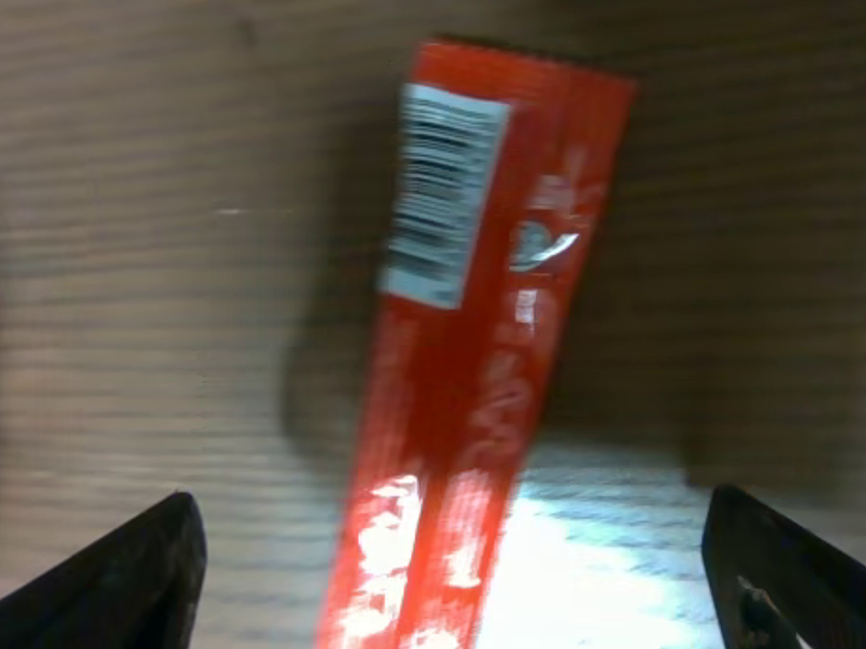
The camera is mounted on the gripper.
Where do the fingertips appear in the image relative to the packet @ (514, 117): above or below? below
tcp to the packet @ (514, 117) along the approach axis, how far approximately 34 millimeters
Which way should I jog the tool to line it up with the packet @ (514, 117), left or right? right
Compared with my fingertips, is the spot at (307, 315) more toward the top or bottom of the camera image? top
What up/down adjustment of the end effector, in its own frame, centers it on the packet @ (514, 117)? 60 millimeters up
